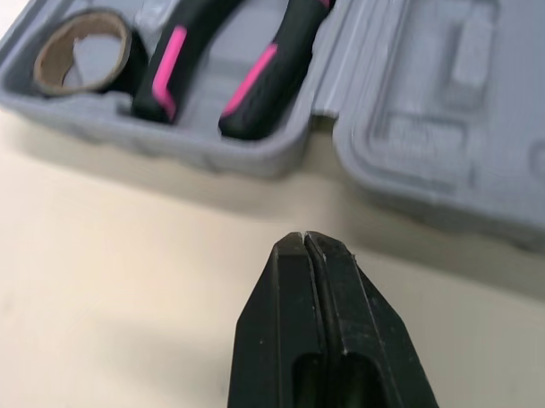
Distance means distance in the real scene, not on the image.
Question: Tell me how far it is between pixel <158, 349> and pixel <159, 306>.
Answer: ~0.012 m

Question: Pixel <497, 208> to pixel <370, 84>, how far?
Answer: It comes to 0.043 m.

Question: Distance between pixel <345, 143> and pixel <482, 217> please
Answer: About 0.035 m.

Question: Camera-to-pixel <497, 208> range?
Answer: Estimated at 0.074 m.

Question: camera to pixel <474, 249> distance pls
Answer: About 0.092 m from the camera.

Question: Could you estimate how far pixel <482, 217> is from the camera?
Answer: About 0.076 m from the camera.

